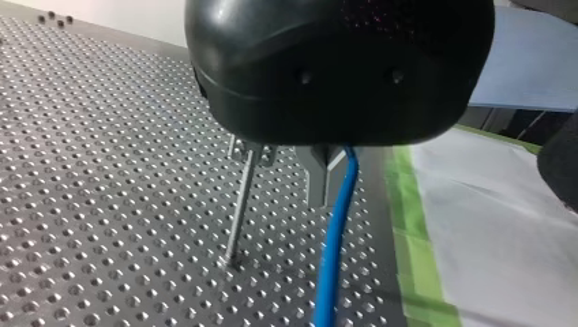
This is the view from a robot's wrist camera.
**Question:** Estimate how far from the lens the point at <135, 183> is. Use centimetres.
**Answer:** around 39.9 centimetres

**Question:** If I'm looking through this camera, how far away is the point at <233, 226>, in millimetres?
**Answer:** around 328 millimetres

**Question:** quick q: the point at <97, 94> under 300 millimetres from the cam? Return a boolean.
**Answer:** false

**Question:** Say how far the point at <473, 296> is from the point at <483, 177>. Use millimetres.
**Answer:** around 272 millimetres

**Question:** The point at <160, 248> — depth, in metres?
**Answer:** around 0.341 metres

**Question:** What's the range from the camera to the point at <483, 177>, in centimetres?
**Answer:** around 61.4 centimetres

